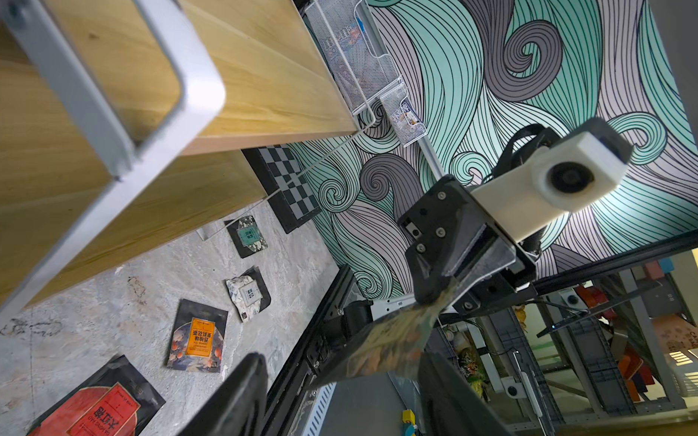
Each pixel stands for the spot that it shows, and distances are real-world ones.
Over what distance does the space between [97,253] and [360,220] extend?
72.6cm

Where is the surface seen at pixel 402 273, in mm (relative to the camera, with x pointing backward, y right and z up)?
(-887, 187, -186)

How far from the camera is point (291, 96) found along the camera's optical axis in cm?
17.3

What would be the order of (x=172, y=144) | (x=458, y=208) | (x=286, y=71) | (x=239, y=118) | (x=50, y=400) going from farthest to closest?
1. (x=50, y=400)
2. (x=458, y=208)
3. (x=286, y=71)
4. (x=239, y=118)
5. (x=172, y=144)

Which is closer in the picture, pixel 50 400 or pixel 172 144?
pixel 172 144

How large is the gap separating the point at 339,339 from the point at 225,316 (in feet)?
0.92

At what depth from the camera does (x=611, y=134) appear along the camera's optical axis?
6.14 inches

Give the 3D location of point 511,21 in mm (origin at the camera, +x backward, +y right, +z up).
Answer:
(-632, 398, 451)

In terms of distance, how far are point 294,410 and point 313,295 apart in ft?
0.80

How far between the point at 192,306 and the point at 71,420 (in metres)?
0.16

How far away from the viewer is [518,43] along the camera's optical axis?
2.099 ft

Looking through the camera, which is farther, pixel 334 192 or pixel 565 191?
pixel 334 192

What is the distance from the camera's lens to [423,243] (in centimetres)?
22.5

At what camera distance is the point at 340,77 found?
0.69 meters

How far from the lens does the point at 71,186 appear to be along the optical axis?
186mm

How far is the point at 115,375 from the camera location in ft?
0.90

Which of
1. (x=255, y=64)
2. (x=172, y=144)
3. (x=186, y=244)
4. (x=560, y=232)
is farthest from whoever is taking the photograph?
(x=560, y=232)

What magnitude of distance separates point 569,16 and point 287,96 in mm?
796

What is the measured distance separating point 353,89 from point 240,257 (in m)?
0.50

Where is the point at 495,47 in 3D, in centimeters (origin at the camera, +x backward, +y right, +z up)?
(-65.4, 37.2, 40.5)

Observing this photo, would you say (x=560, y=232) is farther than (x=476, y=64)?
Yes

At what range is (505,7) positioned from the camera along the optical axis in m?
0.63

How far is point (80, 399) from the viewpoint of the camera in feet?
0.80
